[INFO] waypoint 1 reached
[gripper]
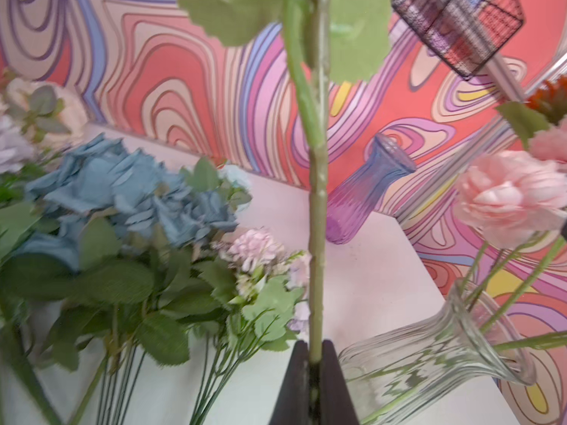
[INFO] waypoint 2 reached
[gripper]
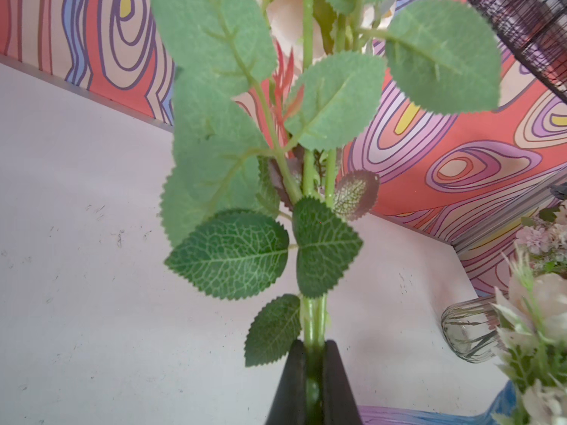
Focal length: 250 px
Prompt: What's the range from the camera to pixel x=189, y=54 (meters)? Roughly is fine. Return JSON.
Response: {"estimate_m": 0.08}

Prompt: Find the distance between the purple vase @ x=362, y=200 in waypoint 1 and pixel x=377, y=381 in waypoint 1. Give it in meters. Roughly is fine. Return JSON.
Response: {"estimate_m": 0.30}

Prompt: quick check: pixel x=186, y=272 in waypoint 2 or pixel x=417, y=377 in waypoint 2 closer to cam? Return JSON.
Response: {"estimate": "pixel x=186, y=272 in waypoint 2"}

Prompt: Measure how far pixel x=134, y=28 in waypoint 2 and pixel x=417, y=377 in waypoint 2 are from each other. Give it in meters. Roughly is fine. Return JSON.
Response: {"estimate_m": 0.66}

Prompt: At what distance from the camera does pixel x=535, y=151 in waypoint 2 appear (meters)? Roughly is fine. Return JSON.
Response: {"estimate_m": 0.53}

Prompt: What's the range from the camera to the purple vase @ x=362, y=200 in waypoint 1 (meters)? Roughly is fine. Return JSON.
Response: {"estimate_m": 0.50}

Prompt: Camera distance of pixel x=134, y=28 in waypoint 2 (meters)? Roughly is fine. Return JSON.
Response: {"estimate_m": 0.39}

